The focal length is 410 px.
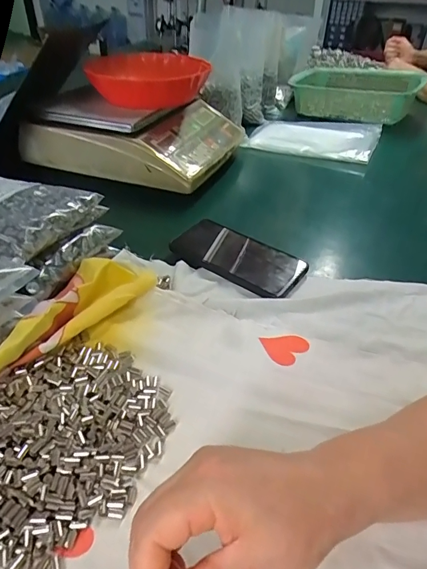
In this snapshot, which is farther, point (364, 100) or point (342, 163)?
point (364, 100)

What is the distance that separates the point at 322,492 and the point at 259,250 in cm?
33.3

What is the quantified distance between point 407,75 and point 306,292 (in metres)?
0.693

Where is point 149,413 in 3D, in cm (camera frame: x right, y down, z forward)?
(-5.2, 10.5, 33.1)

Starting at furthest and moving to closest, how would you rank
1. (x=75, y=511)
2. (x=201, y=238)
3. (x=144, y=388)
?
(x=201, y=238) > (x=144, y=388) > (x=75, y=511)

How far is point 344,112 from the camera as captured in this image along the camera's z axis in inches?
36.21

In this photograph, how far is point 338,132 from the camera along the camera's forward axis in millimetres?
830

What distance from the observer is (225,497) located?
18.4cm

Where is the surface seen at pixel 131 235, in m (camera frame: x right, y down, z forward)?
(-0.135, -0.081, 0.669)

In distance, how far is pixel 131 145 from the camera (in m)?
0.600

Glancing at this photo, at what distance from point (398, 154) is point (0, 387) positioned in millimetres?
917

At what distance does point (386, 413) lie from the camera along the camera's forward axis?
33.5cm

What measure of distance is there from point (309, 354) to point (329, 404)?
0.188ft

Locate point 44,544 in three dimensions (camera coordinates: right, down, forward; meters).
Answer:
(-0.106, 0.163, 0.255)

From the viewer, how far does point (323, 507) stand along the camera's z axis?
19.3 centimetres

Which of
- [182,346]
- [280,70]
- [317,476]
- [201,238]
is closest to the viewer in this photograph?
[317,476]

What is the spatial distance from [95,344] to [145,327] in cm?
5.0

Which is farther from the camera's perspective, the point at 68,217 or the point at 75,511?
the point at 68,217

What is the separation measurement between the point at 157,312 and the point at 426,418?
10.11 inches

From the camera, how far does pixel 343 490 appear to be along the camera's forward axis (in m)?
0.202

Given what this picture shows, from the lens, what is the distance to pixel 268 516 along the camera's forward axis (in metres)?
0.184

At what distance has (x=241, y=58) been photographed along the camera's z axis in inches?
32.88

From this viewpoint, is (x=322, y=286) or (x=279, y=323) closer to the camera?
(x=279, y=323)
